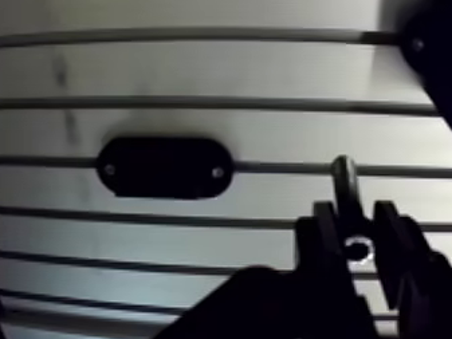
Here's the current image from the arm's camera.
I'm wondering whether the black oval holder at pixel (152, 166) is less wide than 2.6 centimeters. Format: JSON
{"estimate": false}
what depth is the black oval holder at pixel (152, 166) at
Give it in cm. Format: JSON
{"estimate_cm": 36.8}
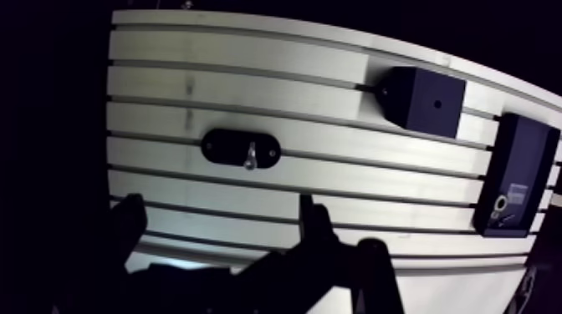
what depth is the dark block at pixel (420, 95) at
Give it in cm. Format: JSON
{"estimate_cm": 33.5}
